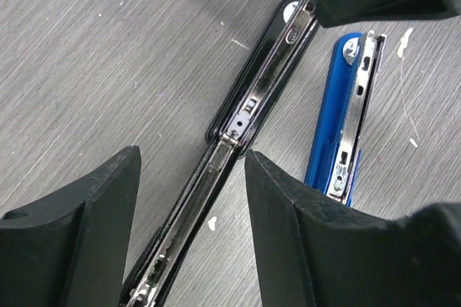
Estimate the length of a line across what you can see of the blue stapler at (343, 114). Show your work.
True size ≈ 3.5 cm
Edges: (320, 109), (364, 119)
Size in pixels = √((364 − 320)² + (119 − 109)²) = 45 px
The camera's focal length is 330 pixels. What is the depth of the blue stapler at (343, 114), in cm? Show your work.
Depth = focal length × true size / size in pixels = 330 × 3.5 / 45 = 25.7 cm
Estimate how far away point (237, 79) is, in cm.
28.3
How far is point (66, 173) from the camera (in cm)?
26.4
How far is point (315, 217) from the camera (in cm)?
7.2
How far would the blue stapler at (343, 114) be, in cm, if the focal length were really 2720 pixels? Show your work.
Depth = focal length × true size / size in pixels = 2720 × 3.5 / 45 = 211.6 cm
